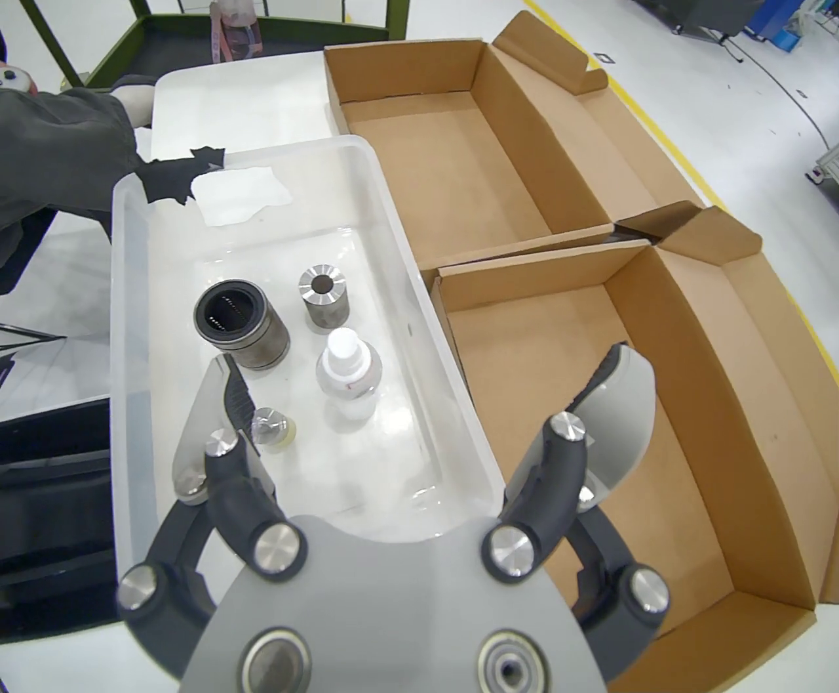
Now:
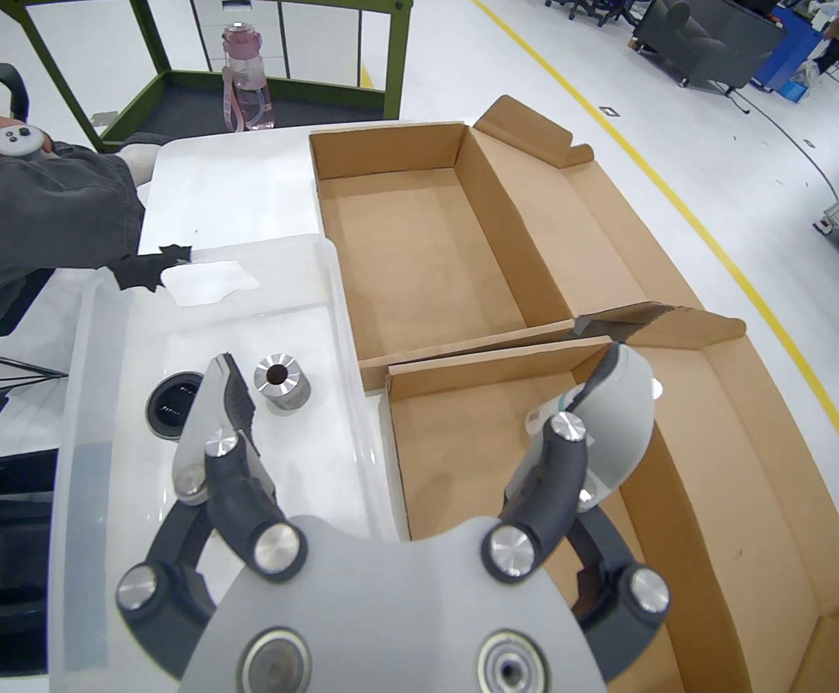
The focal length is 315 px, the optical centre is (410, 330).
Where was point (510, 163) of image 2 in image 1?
[531, 82]
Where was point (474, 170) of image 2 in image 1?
[494, 90]
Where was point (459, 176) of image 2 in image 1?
[476, 99]
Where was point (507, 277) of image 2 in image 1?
[535, 197]
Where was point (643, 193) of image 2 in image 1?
hidden
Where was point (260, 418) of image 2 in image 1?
[300, 335]
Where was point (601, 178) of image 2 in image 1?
[617, 105]
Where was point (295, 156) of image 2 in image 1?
[304, 82]
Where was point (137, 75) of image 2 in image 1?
[107, 34]
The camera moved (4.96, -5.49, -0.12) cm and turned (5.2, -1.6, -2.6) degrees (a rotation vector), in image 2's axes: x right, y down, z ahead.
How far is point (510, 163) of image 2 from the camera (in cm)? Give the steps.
Same point in image 1: (531, 82)
Lens distortion: too large to triangulate
Depth by eye ≈ 41.9 cm
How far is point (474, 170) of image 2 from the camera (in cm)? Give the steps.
Same point in image 1: (494, 90)
Lens distortion: too large to triangulate
Depth by eye ≈ 42.4 cm
